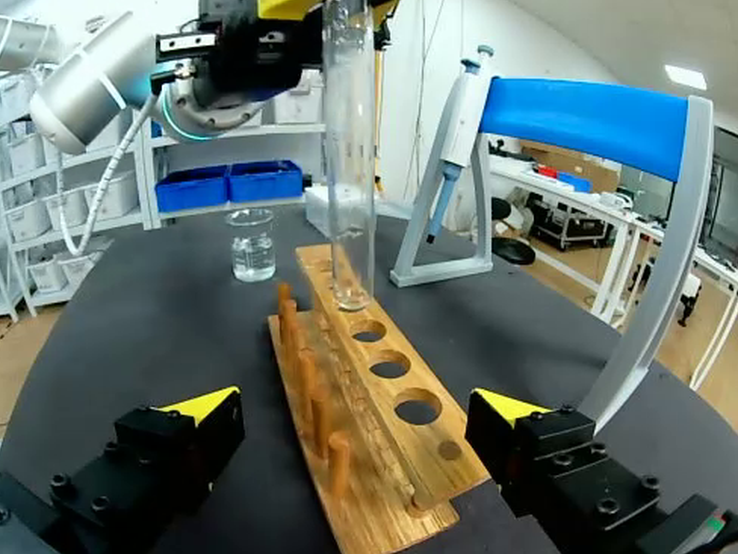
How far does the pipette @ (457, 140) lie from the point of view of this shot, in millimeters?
Approximately 292 millimeters.
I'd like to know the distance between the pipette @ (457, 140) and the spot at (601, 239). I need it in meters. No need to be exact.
3.87 meters
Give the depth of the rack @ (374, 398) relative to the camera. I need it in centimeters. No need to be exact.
It's 14 centimeters away.
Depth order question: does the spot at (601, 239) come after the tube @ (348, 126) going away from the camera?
yes
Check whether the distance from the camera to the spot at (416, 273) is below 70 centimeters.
yes
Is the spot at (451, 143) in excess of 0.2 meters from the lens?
yes
